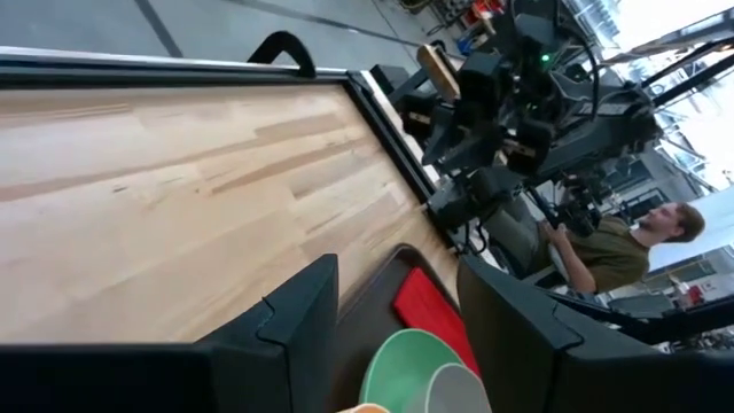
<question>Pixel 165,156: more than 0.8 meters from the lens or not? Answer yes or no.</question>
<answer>No.</answer>
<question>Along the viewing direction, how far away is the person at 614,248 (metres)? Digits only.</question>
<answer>1.951</answer>
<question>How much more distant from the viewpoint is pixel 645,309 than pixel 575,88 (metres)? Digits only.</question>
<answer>0.187</answer>
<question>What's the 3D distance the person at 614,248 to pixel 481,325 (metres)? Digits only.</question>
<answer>2.261</answer>
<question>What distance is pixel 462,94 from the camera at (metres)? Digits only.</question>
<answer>0.455</answer>
